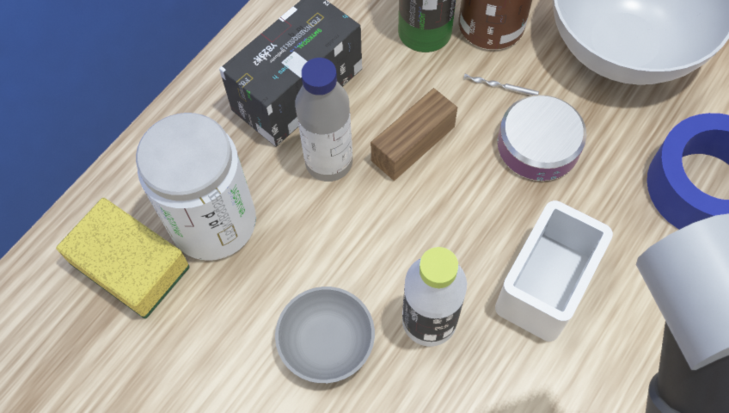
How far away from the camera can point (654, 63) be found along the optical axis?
877mm

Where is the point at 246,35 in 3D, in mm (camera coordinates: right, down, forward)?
(-132, -190, 909)

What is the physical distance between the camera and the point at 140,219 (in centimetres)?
81.3

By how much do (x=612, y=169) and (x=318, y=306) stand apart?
0.329 m

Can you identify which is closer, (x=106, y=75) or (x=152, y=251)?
(x=152, y=251)

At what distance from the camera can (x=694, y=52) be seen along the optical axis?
2.815 ft

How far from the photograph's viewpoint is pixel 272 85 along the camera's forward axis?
787 millimetres

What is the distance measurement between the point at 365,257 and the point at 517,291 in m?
0.157

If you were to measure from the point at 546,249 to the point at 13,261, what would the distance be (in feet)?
1.700

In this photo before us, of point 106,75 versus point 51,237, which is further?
point 106,75

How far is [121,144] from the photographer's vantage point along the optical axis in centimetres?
85.1

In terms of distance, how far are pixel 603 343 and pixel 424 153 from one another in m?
0.255

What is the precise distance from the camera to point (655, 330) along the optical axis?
2.474 feet

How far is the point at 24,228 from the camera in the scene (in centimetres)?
109.3

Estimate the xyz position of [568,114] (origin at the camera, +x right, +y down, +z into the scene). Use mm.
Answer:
(204, -92, 817)

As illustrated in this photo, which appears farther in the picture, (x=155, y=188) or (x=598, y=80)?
(x=598, y=80)

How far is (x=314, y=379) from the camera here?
71.6 cm
